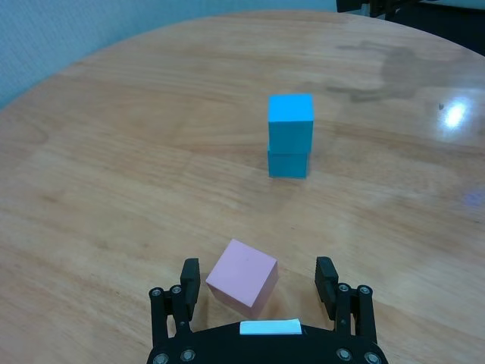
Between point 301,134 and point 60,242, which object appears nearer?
point 301,134

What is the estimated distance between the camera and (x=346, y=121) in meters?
0.275

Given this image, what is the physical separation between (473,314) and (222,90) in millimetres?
287

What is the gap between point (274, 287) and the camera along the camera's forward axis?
0.188m

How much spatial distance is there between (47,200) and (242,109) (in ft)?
0.657

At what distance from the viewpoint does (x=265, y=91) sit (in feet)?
1.053

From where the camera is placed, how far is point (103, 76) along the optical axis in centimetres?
38.6

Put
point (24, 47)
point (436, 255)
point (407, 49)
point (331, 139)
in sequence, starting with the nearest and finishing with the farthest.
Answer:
point (436, 255), point (331, 139), point (407, 49), point (24, 47)

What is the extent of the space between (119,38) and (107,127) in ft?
0.742

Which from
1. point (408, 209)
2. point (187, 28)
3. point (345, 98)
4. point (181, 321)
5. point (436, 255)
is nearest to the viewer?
point (181, 321)

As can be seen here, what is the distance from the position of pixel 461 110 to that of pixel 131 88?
1.140 ft

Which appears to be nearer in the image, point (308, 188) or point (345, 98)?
point (308, 188)

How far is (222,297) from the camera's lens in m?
0.173

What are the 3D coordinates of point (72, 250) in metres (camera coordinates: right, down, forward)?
(-0.127, 0.050, 0.224)

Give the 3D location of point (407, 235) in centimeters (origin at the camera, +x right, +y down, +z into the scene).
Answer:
(11.4, 3.4, 19.9)

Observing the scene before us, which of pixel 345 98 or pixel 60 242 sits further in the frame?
pixel 345 98

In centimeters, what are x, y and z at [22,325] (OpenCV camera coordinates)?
(-14.1, 9.2, 19.2)

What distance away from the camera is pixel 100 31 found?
0.434 m

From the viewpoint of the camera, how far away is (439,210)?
0.207 metres

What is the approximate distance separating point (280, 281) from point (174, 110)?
215 millimetres

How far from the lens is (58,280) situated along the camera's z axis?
209mm

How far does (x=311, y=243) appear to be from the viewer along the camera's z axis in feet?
0.671

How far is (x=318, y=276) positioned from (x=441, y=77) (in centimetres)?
26.1
